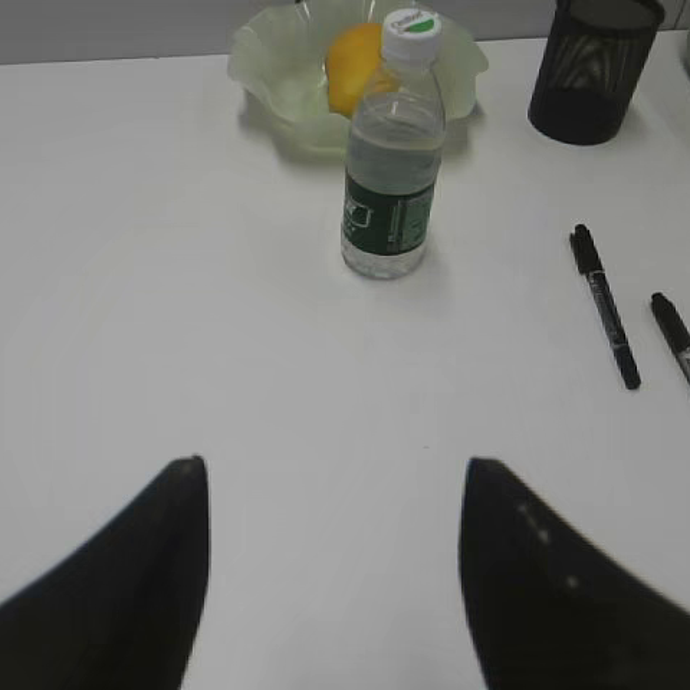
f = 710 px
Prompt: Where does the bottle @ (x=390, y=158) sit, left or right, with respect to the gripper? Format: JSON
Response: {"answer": "right"}

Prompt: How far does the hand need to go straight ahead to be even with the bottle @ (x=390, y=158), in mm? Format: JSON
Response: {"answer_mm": 324}

